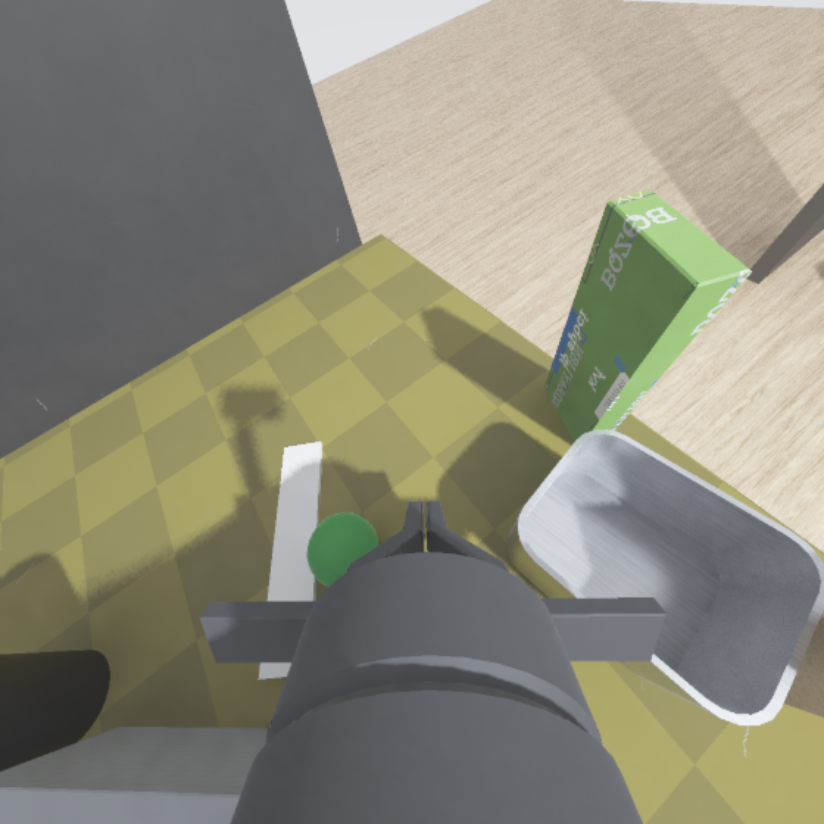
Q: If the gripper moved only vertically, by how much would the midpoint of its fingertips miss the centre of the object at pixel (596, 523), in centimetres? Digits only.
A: 9.5
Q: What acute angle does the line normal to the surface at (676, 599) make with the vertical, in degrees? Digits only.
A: 0
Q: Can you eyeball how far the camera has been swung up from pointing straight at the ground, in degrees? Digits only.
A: 31
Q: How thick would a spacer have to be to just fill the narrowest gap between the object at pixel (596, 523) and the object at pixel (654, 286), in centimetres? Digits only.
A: 1.4
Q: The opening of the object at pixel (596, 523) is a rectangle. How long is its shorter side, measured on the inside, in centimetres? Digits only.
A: 6.8
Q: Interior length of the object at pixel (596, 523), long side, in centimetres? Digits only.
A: 8.9
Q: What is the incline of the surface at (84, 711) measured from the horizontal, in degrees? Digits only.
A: 85
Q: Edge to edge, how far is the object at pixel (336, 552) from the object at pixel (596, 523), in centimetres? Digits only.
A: 7.2
